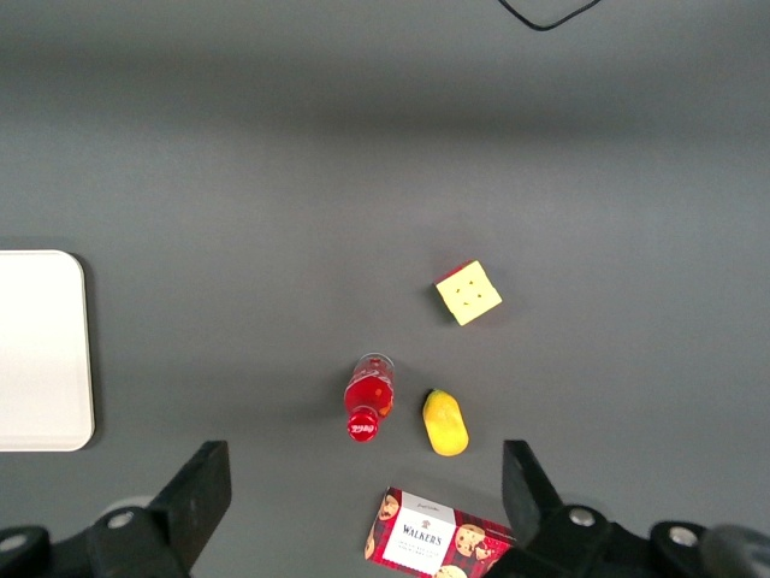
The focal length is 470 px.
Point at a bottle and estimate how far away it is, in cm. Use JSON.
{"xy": [369, 388], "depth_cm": 47.5}
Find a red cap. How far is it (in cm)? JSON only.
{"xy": [365, 422], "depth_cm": 42.2}
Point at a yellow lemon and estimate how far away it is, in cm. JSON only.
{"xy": [448, 434], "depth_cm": 56.4}
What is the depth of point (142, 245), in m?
0.60
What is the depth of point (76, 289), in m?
0.60
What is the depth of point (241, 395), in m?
0.61
